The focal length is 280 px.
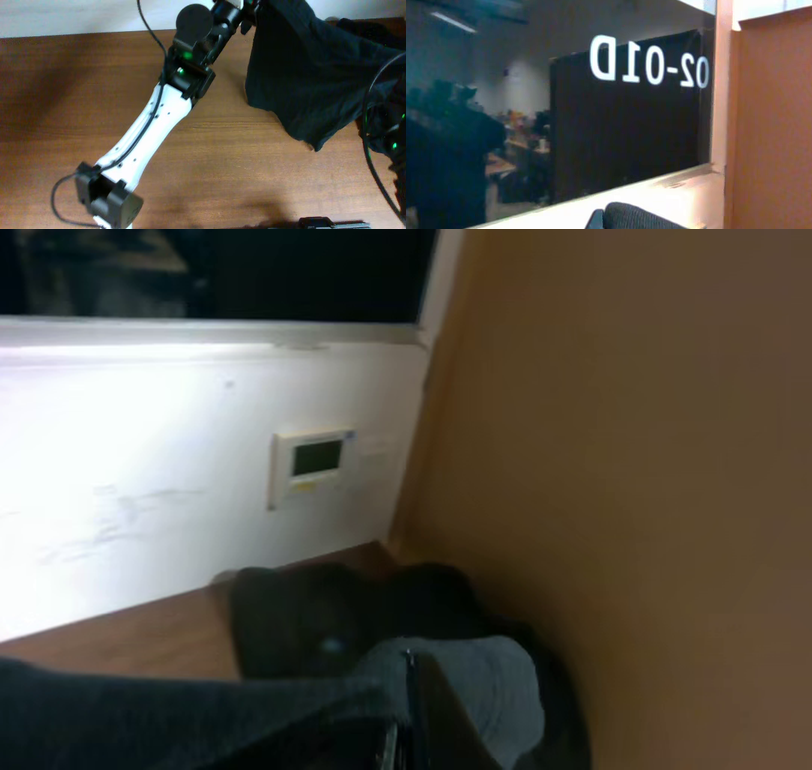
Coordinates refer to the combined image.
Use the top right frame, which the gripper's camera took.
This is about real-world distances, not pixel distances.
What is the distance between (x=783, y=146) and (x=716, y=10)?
15.67 inches

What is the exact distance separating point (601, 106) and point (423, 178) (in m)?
0.304

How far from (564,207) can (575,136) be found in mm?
123

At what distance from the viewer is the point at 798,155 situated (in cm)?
66.0

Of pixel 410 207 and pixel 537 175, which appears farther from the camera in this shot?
pixel 537 175

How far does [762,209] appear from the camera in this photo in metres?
0.730

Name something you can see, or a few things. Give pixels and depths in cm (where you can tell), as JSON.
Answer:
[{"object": "brown panel", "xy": [808, 141], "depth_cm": 64.6}, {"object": "dark window", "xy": [466, 124]}]

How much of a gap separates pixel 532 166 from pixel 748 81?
0.624 m

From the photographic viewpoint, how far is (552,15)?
1.511 ft

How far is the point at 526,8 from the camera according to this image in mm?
433

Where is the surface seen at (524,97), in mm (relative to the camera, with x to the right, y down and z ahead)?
(-131, -26, 436)

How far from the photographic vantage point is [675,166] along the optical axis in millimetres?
687

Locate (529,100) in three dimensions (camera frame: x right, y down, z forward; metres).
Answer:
(-0.125, -0.022, 0.441)

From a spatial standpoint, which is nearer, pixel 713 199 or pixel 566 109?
pixel 566 109

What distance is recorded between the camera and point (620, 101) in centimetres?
56.3

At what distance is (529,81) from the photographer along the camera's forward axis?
17.33 inches

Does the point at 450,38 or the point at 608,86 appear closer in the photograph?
the point at 450,38

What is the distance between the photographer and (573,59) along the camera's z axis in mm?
489
